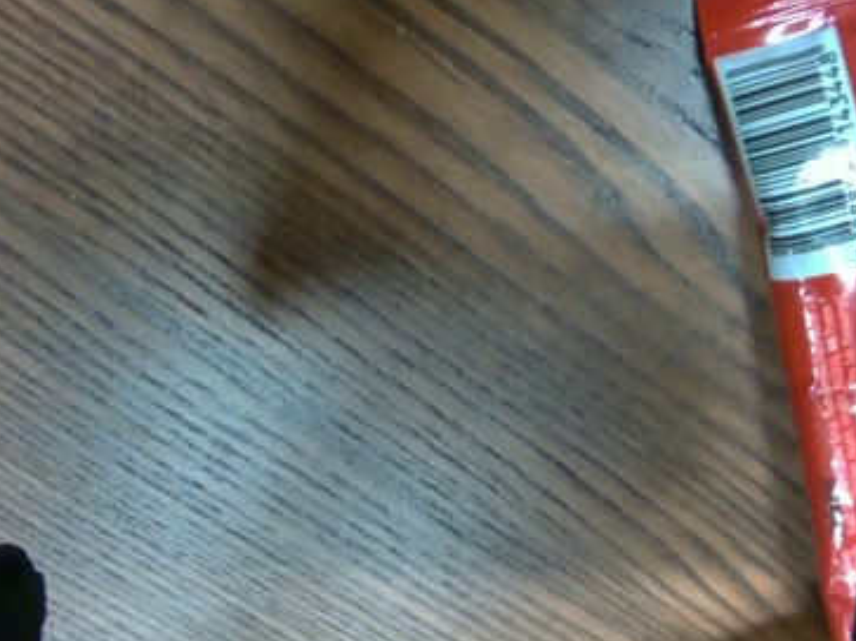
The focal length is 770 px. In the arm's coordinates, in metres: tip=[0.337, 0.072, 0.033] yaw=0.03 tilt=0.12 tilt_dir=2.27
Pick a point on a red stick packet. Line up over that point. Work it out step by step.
Red stick packet: pixel (840, 29)
Going straight down, the gripper lands at: (449, 434)
Error right in the image ~ 0.051 m
Error up in the image ~ 0.066 m
Image right, in the arm's axes = (cos(yaw), sin(yaw)) = (cos(0.03), sin(0.03)) = (1.000, 0.030)
Image up, in the arm's axes = (-sin(yaw), cos(yaw)) = (-0.030, 1.000)
Move = error right * image right + error up * image up = 0.051 * (1.000, 0.030) + 0.066 * (-0.030, 1.000) = (0.049, 0.068) m
Target = tip + move = (0.337, 0.072) + (0.049, 0.068) = (0.386, 0.140) m
Distance to move = sqrt(0.049**2 + 0.068**2) = 0.084 m
Lined up already (within 0.02 m)? 0.084 >= 0.02, so no
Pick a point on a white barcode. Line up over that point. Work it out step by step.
White barcode: pixel (788, 93)
Going straight down, the gripper lands at: (449, 434)
Error right in the image ~ 0.046 m
Error up in the image ~ 0.058 m
Image right, in the arm's axes = (cos(yaw), sin(yaw)) = (cos(0.03), sin(0.03)) = (1.000, 0.030)
Image up, in the arm's axes = (-sin(yaw), cos(yaw)) = (-0.030, 1.000)
Move = error right * image right + error up * image up = 0.046 * (1.000, 0.030) + 0.058 * (-0.030, 1.000) = (0.044, 0.059) m
Target = tip + move = (0.337, 0.072) + (0.044, 0.059) = (0.381, 0.131) m
Distance to move = sqrt(0.044**2 + 0.059**2) = 0.074 m
Lined up already (within 0.02 m)? 0.074 >= 0.02, so no
